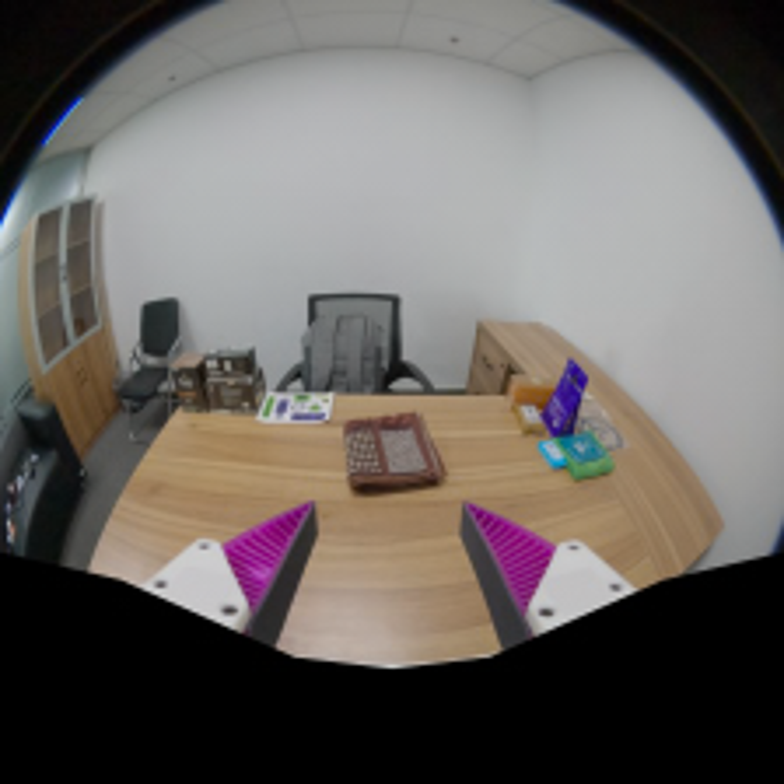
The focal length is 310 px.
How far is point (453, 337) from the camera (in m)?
2.01
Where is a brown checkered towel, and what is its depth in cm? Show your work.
Position in the image: (397, 449)
Endpoints: (349, 454), (433, 448)
Size in pixels = √((433 - 349)² + (454 - 448)²) = 84 px
Actual size ≈ 17.1 cm
Distance = focal length · actual size / size in pixels = 310 · 17.1 / 84 = 63.1 cm
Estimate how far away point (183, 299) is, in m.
1.63
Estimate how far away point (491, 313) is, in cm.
194.5
